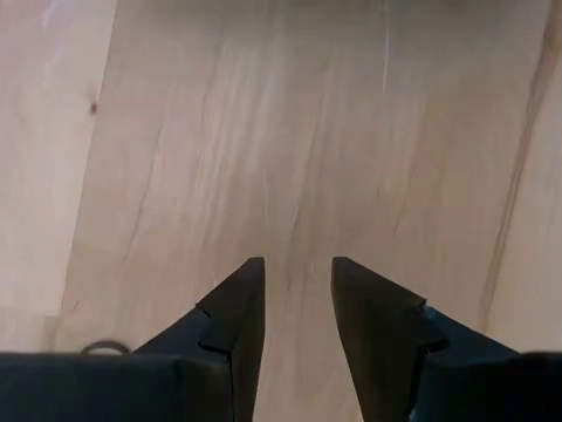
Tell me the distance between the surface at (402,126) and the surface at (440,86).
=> approximately 2.5 cm
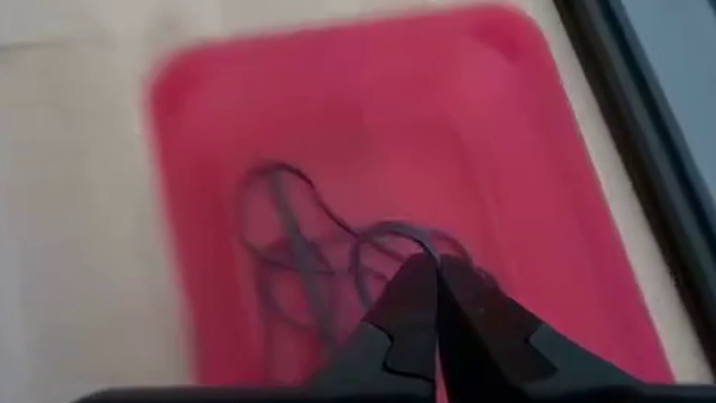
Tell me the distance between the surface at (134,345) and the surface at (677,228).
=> approximately 22.4 cm
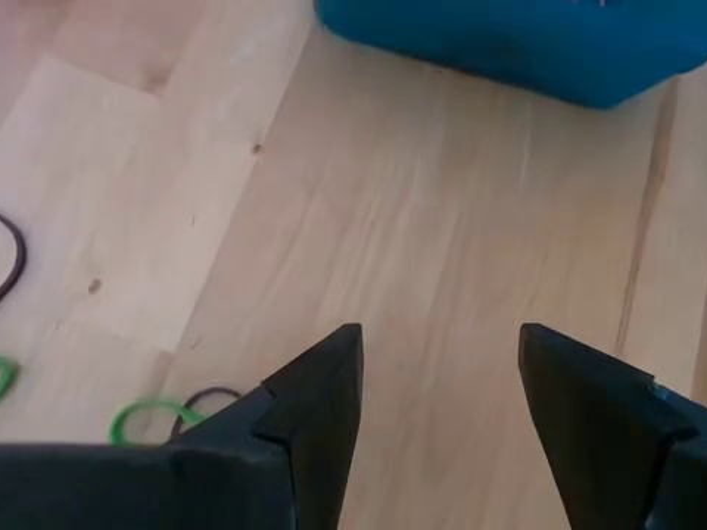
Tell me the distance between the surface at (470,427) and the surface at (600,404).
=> approximately 14.2 cm
